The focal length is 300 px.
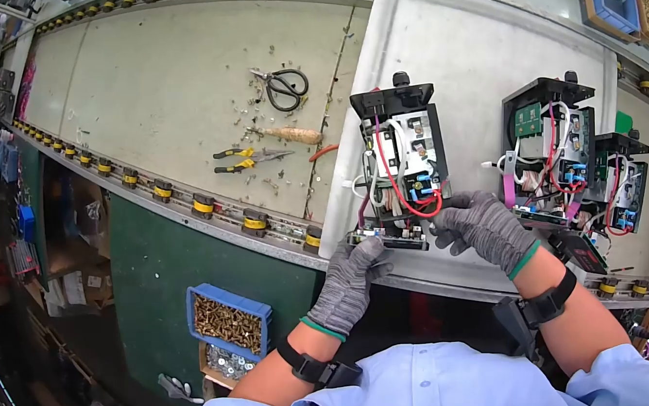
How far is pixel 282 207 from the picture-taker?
0.663m

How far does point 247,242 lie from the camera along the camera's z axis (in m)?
0.610

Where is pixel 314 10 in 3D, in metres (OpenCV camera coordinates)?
(-0.042, -0.450, 0.601)

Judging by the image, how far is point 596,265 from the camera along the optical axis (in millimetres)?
332

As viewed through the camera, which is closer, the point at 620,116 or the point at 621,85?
the point at 621,85

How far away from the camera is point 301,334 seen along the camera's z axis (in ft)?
1.231

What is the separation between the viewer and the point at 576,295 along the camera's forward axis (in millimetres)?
236

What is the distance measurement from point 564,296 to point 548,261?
0.159ft

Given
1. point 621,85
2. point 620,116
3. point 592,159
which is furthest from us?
point 620,116

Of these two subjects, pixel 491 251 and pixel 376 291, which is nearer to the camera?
pixel 491 251

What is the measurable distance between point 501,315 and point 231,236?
520mm

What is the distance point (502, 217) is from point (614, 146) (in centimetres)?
28.0

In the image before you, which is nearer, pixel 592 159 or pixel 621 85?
pixel 592 159

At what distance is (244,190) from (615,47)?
0.957m

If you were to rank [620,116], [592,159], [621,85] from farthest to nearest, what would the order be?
[620,116] → [621,85] → [592,159]

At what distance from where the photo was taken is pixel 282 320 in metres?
0.615

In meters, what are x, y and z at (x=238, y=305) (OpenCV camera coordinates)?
(-0.191, 0.219, 0.598)

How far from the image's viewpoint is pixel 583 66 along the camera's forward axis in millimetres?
405

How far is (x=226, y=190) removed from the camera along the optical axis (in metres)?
0.688

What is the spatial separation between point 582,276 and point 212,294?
2.667ft

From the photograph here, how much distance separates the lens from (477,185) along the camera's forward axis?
1.612 feet

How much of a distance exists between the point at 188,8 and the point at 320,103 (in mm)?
533

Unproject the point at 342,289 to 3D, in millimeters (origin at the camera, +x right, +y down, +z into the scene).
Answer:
(21, 112, 377)
